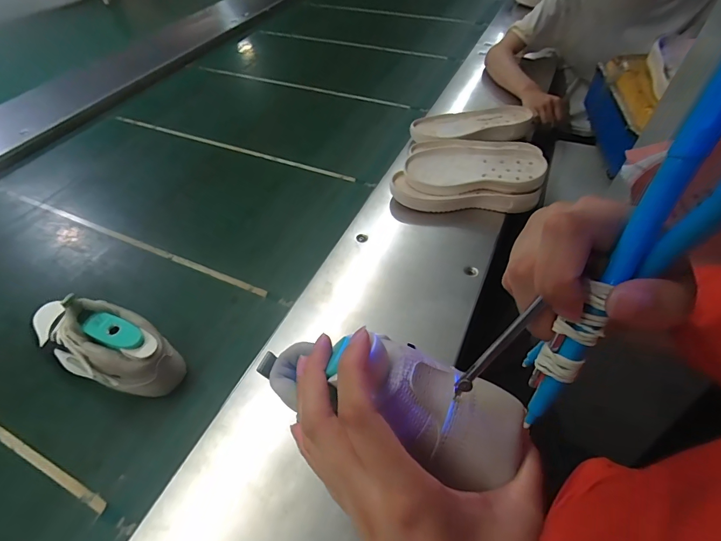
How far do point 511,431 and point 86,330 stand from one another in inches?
17.53

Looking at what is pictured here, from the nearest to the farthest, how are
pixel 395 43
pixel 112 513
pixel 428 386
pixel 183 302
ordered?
pixel 428 386 → pixel 112 513 → pixel 183 302 → pixel 395 43

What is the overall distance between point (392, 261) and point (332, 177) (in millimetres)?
273

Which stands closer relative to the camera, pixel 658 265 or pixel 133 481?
pixel 658 265

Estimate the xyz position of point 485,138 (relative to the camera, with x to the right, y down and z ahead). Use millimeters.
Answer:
(249, -265, 756)

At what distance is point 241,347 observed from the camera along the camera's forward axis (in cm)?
53.3

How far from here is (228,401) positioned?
1.471 feet

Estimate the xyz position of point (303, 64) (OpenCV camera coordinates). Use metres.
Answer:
(-0.192, -0.690, 1.266)

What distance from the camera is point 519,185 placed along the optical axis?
0.610m

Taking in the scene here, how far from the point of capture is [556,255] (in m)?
0.143

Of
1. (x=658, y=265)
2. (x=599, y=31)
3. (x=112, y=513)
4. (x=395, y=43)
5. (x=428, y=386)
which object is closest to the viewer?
(x=658, y=265)

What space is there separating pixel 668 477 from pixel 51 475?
0.605m

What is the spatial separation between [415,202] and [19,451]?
2.057ft

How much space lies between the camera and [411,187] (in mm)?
640

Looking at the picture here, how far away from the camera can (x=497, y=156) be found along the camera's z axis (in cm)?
64.0

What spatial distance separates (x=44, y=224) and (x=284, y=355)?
70.7cm

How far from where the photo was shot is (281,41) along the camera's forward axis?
3.939 feet

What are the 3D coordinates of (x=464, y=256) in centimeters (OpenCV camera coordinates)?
(16.0, -2.2, 58.2)

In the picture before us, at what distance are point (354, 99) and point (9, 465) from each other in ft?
3.052

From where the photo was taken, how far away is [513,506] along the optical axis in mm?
178

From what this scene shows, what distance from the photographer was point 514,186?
613 mm

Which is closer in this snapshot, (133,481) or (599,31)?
(133,481)

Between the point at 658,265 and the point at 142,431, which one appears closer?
the point at 658,265
